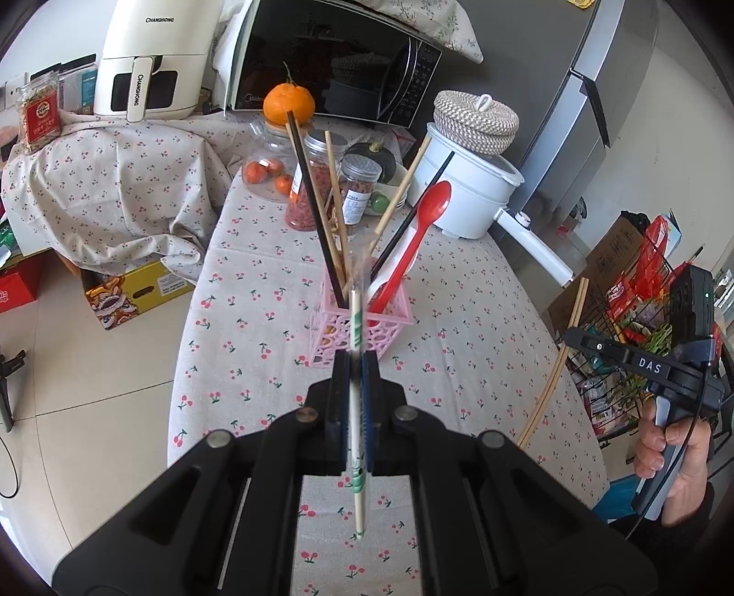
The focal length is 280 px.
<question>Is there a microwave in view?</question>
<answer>Yes, there is a dark-fronted microwave at the back.</answer>
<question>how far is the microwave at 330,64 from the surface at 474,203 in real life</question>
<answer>0.393 meters</answer>
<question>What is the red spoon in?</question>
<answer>The red spoon is in the pink basket.</answer>
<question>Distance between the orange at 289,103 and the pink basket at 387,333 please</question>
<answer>0.351 meters</answer>
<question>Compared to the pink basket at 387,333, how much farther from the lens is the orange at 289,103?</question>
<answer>0.098 meters</answer>
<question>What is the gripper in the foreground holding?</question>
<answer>A slim white stick with green markings</answer>
